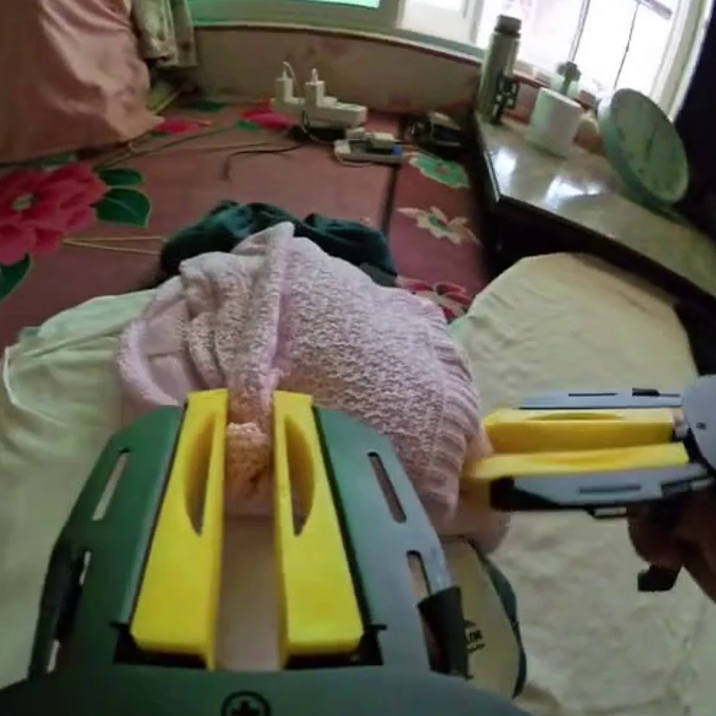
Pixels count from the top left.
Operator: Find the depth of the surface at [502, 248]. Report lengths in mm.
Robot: The z-distance from the camera to the surface at [502, 248] is 791 millimeters.
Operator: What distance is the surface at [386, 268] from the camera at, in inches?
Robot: Seen from the camera, the surface at [386, 268] lies at a depth of 21.9 inches.
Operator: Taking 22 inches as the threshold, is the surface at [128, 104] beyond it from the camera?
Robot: Yes.
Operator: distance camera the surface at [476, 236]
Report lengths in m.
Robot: Seen from the camera, the surface at [476, 236] lies at a depth of 0.828 meters.
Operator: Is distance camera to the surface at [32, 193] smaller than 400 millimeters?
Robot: No.
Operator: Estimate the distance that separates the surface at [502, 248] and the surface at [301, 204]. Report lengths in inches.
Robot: The 3D distance between the surface at [502, 248] and the surface at [301, 204] comes to 16.0 inches.
